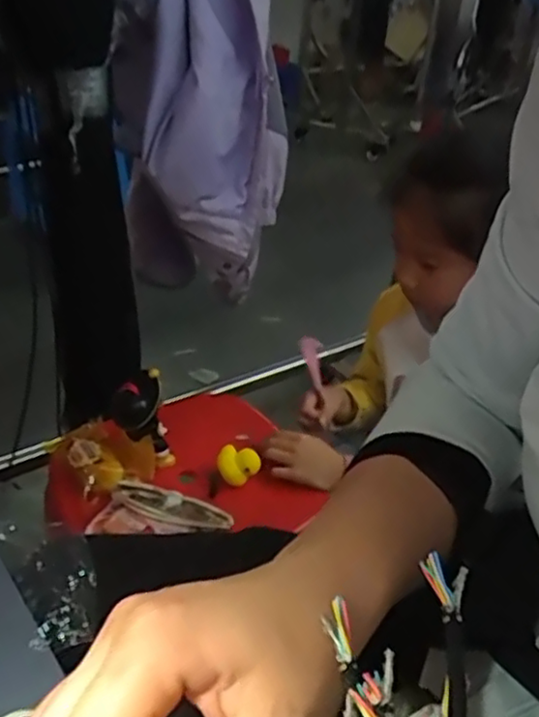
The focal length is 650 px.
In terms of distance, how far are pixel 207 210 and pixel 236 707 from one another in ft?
2.662

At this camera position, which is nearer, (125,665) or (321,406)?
(125,665)

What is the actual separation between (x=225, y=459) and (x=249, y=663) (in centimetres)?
54.7

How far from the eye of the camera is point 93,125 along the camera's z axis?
30.81 inches

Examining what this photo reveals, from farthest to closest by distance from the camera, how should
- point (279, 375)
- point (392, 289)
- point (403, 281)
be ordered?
point (279, 375), point (392, 289), point (403, 281)

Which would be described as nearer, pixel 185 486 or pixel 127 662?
pixel 127 662

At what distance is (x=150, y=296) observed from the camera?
139.8 cm

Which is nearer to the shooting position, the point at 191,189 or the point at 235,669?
the point at 235,669

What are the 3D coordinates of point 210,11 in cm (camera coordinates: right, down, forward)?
(-7.5, -44.3, 82.4)

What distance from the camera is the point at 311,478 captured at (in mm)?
726

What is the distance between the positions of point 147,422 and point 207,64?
47.6 cm

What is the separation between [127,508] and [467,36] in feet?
3.253

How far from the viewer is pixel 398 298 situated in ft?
3.135

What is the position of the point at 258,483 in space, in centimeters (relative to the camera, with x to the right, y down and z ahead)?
(-1.2, 14.0, 73.4)

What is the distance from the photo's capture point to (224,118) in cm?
88.3

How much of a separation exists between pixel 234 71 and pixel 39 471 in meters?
0.668

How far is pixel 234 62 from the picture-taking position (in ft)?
2.840

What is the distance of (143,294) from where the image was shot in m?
1.370

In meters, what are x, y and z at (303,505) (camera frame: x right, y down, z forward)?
(0.037, 0.159, 0.709)

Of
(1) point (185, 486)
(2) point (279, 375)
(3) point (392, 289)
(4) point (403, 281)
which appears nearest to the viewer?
(1) point (185, 486)

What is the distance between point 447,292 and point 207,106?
1.323 ft

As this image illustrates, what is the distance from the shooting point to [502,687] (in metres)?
0.296

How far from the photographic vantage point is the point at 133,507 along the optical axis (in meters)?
0.672
